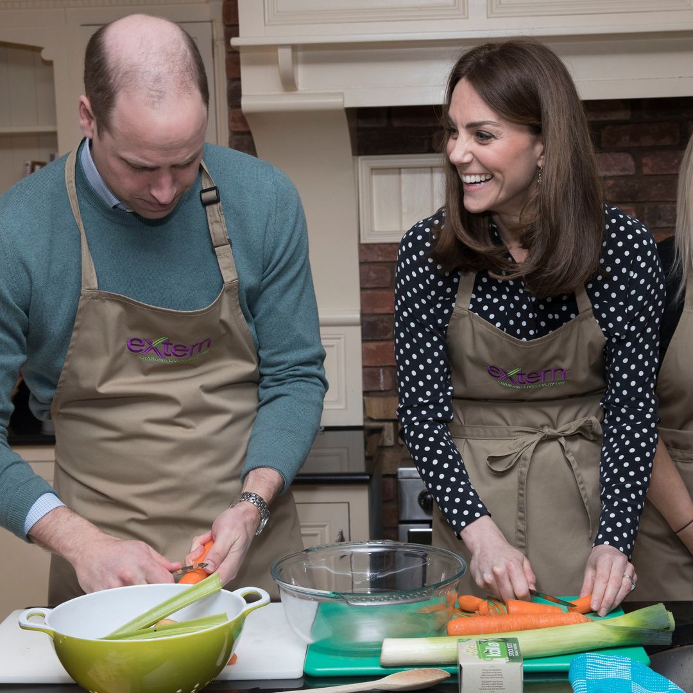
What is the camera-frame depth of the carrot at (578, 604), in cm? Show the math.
Opposite edges: (568, 607), (591, 607)
Real span across the line of sight ~ 2.9 cm
Span in the image = 591 - 568 = 23 px
Focal length ~ 870 px
Depth = focal length * real span / span in the image = 870 * 2.9 / 23 = 109.7 cm
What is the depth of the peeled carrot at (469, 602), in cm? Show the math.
Opposite edges: (458, 598), (483, 604)
Real span across the line of sight ~ 3.2 cm
Span in the image = sqrt((483 - 458)**2 + (604 - 598)**2) = 26 px
Depth = focal length * real span / span in the image = 870 * 3.2 / 26 = 107.1 cm
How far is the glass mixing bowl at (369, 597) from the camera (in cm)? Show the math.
Opposite edges: (271, 576), (466, 565)
Real span across the line of sight ~ 22.2 cm
Span in the image = sqrt((466 - 271)**2 + (576 - 565)**2) = 195 px
Depth = focal length * real span / span in the image = 870 * 22.2 / 195 = 99.0 cm
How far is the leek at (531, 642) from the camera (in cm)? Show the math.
Opposite edges: (380, 653), (675, 622)
Real span across the line of sight ~ 32.9 cm
Span in the image = sqrt((675 - 380)**2 + (653 - 622)**2) = 297 px
Depth = focal length * real span / span in the image = 870 * 32.9 / 297 = 96.4 cm
